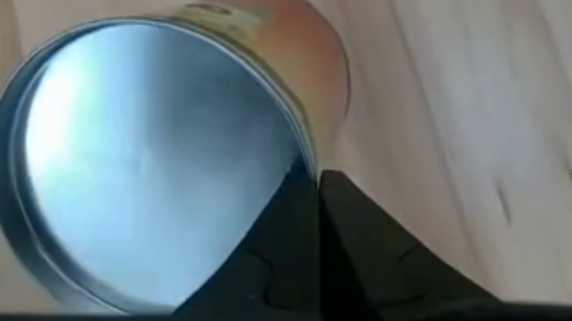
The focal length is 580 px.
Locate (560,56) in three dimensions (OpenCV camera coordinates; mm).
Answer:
(104, -40, 225)

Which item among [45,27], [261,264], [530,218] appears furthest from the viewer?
[45,27]

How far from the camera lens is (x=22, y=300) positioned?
0.24 metres

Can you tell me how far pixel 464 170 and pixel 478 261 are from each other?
3.4 cm

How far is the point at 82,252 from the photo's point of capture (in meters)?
0.12

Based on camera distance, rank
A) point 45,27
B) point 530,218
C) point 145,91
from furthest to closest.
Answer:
point 45,27 > point 530,218 > point 145,91

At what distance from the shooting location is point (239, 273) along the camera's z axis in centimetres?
6.9

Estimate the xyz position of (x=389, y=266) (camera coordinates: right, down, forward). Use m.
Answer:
(0.012, 0.012, 0.072)

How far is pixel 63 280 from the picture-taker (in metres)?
0.12

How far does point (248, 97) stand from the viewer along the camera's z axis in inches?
4.41

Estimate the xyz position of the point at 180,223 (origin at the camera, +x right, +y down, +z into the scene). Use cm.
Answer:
(-2.2, 1.3, 11.9)

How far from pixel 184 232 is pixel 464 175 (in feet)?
0.46

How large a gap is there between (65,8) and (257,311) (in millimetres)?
226

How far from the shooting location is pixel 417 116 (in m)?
0.23

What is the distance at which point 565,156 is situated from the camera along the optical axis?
0.22 meters

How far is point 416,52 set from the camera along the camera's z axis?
0.23 metres

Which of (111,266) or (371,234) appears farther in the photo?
(111,266)

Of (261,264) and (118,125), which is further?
(118,125)

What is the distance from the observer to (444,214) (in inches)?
8.96

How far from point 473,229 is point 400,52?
0.07 metres

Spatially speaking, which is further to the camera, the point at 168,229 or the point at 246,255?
the point at 168,229
